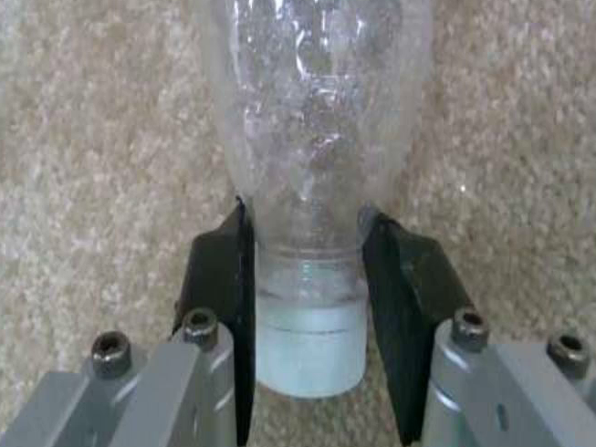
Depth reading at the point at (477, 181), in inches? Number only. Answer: 5.3
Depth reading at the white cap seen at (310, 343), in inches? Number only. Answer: 4.6
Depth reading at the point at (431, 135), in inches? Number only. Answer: 5.5
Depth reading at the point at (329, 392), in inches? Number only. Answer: 4.8
